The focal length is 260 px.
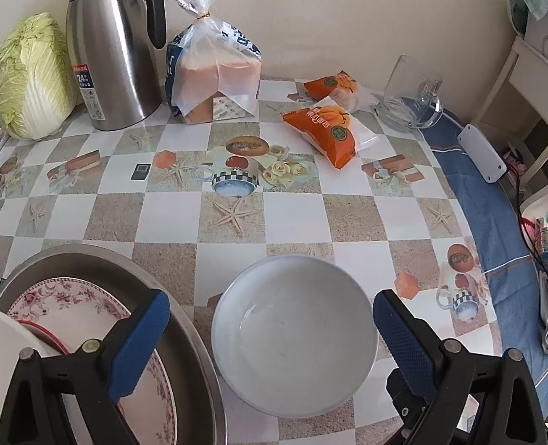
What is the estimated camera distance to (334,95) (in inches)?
13.94

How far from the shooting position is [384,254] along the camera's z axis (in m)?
0.255

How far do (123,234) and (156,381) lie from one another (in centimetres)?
15.5

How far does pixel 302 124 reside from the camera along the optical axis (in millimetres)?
311

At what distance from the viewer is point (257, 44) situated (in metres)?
0.365

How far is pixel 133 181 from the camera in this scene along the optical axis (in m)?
0.267

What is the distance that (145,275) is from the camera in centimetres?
15.9

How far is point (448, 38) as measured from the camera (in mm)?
325

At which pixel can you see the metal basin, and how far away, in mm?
(187,351), 139 mm

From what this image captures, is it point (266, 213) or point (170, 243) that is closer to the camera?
point (170, 243)

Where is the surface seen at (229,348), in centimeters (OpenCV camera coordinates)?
(-3.0, 8.7, 16.0)

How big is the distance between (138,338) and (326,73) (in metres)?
0.493

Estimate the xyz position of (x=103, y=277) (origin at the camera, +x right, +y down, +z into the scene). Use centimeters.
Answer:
(-12.7, 4.1, 15.8)

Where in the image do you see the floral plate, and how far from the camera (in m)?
(72, 300), 0.153 m

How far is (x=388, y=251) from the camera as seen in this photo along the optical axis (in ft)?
0.848

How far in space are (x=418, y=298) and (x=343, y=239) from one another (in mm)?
106

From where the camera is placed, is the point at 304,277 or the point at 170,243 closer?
the point at 304,277

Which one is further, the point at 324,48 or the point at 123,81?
the point at 324,48

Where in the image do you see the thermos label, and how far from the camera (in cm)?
[85,90], 25.0 cm

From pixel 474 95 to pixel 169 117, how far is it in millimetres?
672
